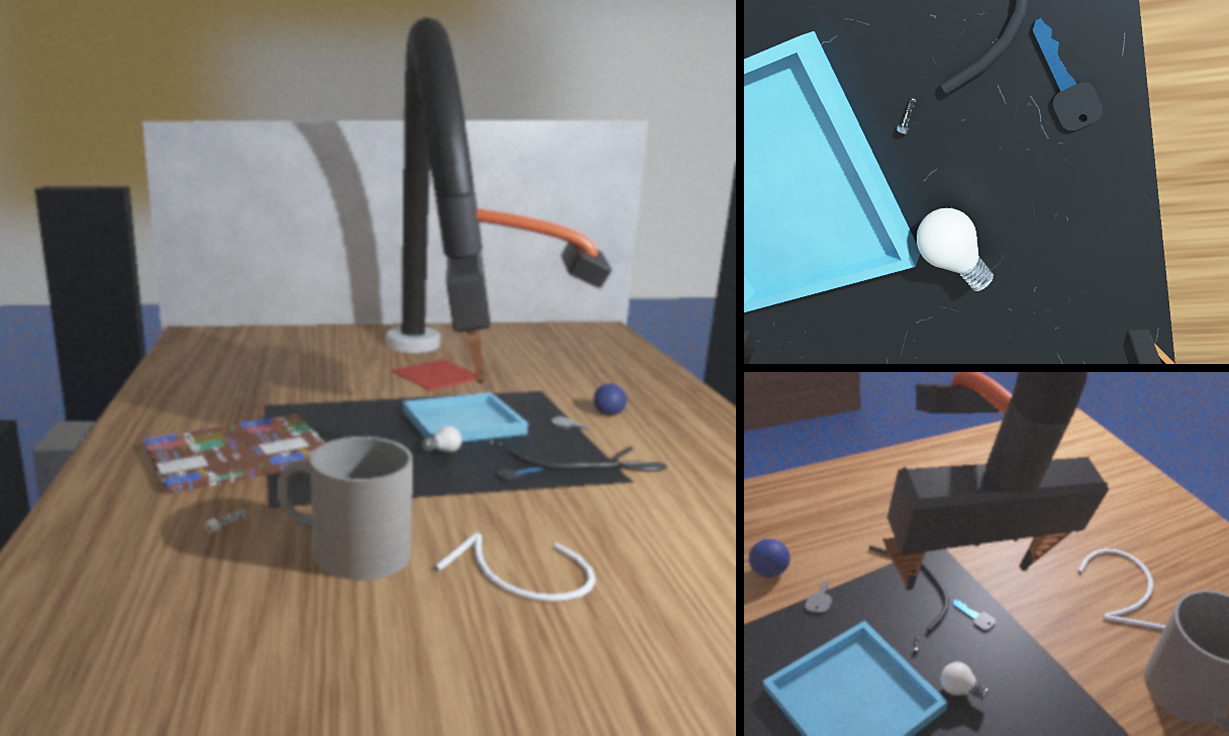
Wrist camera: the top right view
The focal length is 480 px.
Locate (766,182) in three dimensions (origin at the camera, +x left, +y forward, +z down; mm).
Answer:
(116, 251, 0)

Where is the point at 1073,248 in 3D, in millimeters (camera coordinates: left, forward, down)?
(-46, 256, 35)

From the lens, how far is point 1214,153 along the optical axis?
0.229 m

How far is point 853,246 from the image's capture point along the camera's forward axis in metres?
0.263

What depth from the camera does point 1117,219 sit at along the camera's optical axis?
247 mm

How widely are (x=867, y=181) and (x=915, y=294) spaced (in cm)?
8.1

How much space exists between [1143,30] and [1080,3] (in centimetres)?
3.0

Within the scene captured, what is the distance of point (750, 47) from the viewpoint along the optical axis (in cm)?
22.4

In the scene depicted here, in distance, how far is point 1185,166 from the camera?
0.232 metres

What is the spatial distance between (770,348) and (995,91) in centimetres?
22.2

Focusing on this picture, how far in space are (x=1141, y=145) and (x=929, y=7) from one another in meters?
0.117

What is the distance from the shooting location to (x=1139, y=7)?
204 mm

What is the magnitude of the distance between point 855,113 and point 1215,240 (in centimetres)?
19.2

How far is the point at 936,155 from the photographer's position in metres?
0.240

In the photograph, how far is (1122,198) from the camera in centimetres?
24.2

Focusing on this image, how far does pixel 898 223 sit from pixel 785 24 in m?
0.109

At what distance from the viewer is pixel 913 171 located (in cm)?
24.4

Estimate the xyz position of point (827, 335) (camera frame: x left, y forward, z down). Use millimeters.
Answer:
(99, 296, 96)
